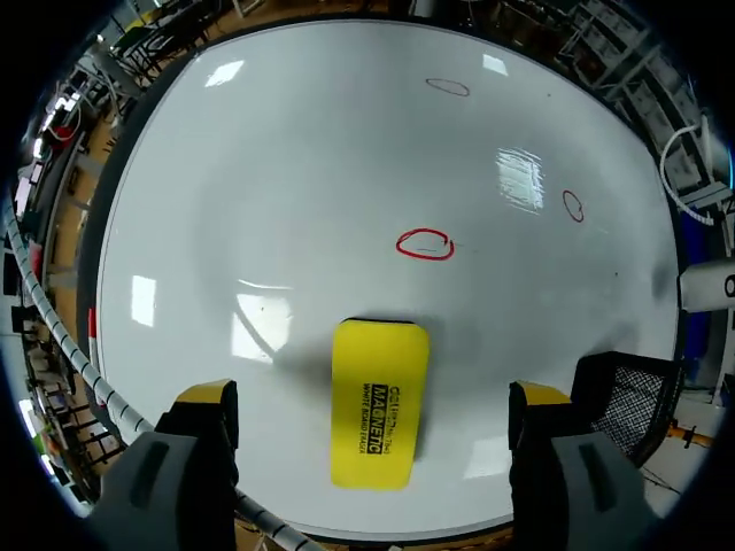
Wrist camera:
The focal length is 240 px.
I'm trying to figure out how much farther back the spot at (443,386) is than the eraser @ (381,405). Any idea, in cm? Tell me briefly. It's 2.7 cm farther away.
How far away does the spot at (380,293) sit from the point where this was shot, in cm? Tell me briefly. The depth is 14.7 cm.
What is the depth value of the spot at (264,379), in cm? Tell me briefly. Looks like 14.0 cm.
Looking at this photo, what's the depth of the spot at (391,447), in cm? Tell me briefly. Depth: 11.3 cm.
